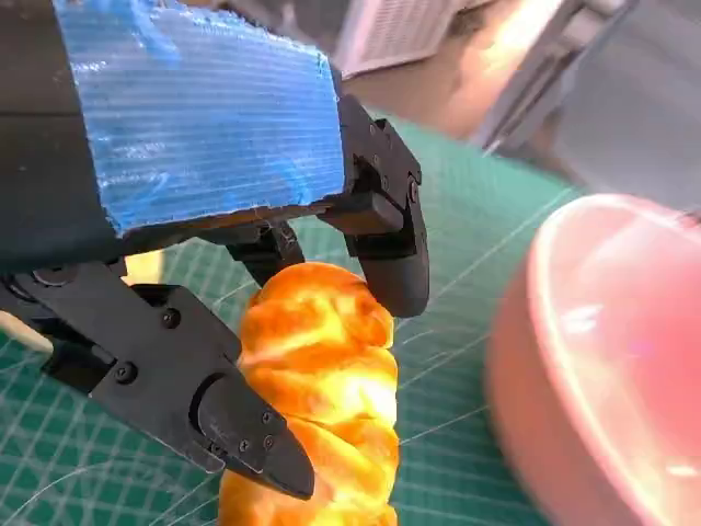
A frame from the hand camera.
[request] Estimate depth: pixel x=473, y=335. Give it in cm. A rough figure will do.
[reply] Estimated at 27cm.
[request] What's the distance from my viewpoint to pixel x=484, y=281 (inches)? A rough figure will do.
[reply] I'd estimate 12in.
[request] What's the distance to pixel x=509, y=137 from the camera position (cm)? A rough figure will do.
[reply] About 100cm.
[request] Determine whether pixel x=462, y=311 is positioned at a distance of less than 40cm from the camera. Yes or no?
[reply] Yes
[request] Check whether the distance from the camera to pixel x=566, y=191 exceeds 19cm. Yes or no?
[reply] Yes
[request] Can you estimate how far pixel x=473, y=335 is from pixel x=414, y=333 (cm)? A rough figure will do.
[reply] It comes to 4cm.
